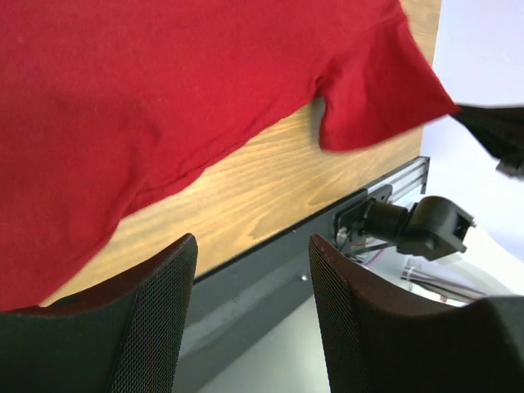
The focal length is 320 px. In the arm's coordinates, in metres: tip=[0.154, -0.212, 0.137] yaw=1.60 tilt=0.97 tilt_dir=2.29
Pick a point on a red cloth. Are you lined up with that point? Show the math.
Red cloth: at (128, 94)
Spot straight below the gripper: (132, 193)
Gap right in the picture ≈ 0.009 m
Gap up in the picture ≈ 0.066 m
Picture right, in the arm's axes = (cos(yaw), sin(yaw)) = (cos(1.60), sin(1.60)) = (-0.029, 1.000)
Picture up, in the arm's axes = (-sin(yaw), cos(yaw)) = (-1.000, -0.029)
Move = gap right × picture right + gap up × picture up = 0.009 × (-0.029, 1.000) + 0.066 × (-1.000, -0.029) = (-0.066, 0.007) m
Target = tip + move = (0.154, -0.212) + (-0.066, 0.007) = (0.088, -0.205) m
Distance to move = √((-0.066)² + 0.007²) = 0.066 m
Lined up (within 0.02 m)? 0.066 ≥ 0.02, so no
